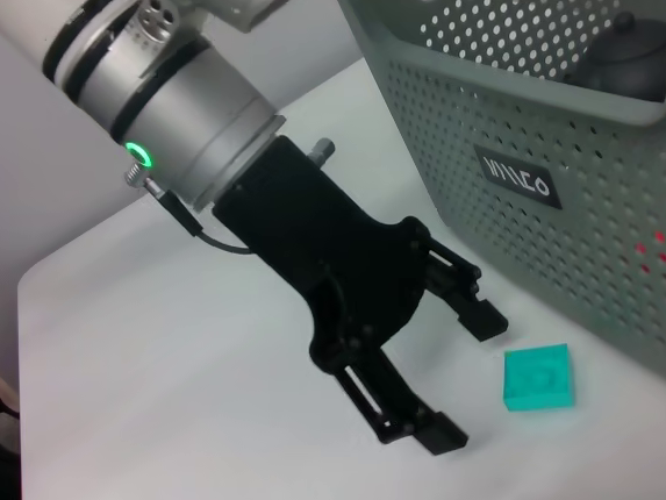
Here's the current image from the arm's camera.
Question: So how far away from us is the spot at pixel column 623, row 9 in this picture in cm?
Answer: 51.0

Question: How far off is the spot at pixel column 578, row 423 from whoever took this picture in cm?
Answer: 32.1

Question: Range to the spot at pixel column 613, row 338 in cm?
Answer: 33.2

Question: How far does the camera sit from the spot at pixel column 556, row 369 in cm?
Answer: 33.8

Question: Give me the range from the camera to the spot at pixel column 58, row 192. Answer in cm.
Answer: 75.5

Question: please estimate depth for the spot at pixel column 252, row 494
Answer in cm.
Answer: 37.7

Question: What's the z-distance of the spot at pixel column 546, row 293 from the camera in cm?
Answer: 36.4

